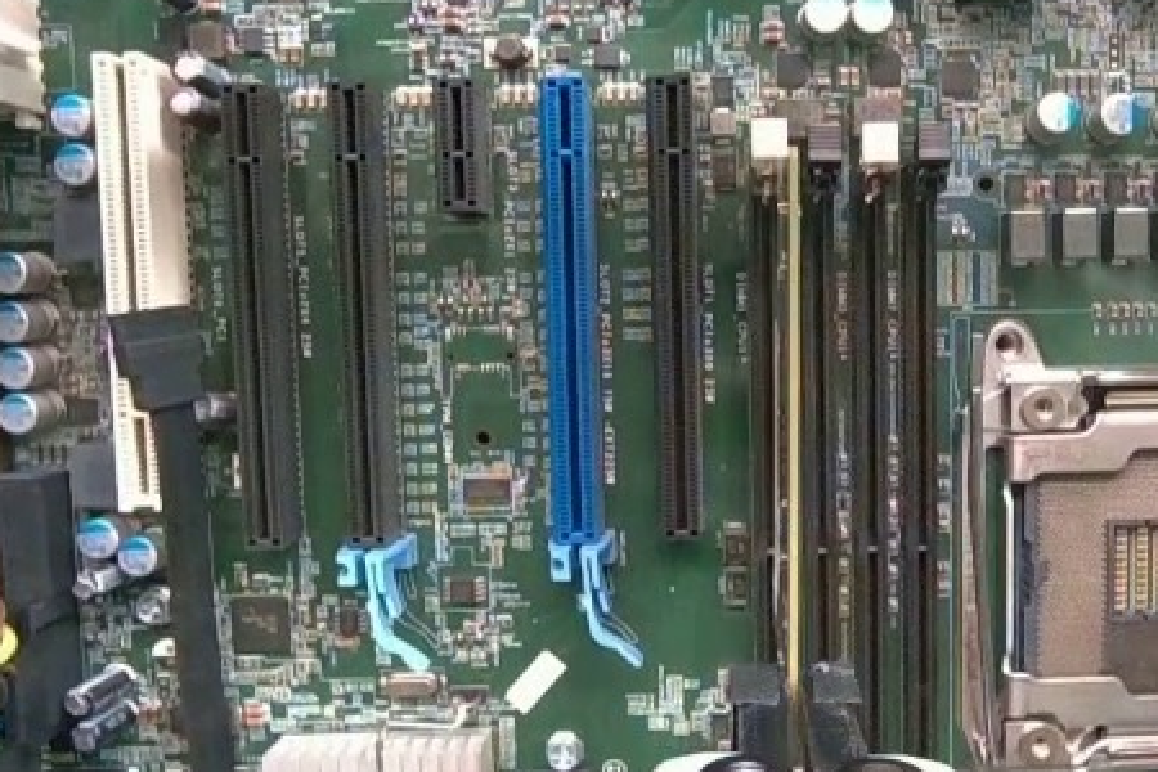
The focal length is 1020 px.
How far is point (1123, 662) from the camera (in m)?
0.21
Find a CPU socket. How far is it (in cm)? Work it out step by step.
Pixel: (1143, 503)
Opposite edges: (1142, 370), (1146, 771)
Span in pixels = sqrt((1146 - 1142)**2 + (771 - 370)**2) = 401 px
True span ~ 8.4 cm
Depth = focal length * true span / span in pixels = 1020 * 8.4 / 401 = 21.4 cm
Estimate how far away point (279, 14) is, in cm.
20.0
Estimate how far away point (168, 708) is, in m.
0.21
